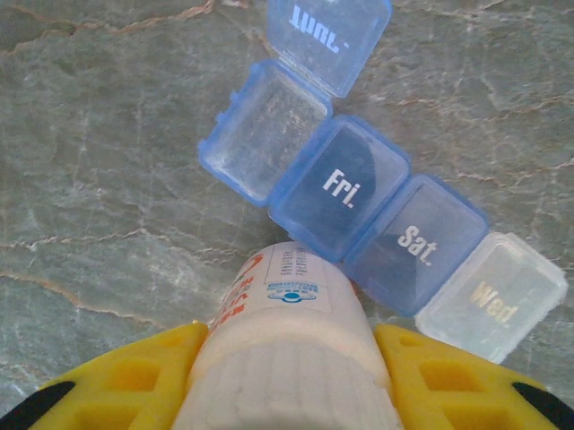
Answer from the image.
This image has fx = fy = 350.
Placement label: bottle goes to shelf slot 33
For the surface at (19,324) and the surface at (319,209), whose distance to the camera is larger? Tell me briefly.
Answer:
Probably the surface at (19,324).
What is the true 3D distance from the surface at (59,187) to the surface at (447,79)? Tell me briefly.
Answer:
15.1 centimeters or so.
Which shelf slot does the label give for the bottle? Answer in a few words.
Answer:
Shelf slot 33
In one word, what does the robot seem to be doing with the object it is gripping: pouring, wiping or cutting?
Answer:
Pouring
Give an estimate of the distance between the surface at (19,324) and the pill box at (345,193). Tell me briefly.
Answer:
15.0 centimeters
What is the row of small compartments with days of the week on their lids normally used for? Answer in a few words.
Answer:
Organizing pills by day
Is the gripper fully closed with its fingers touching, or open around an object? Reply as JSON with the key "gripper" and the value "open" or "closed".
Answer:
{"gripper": "open"}
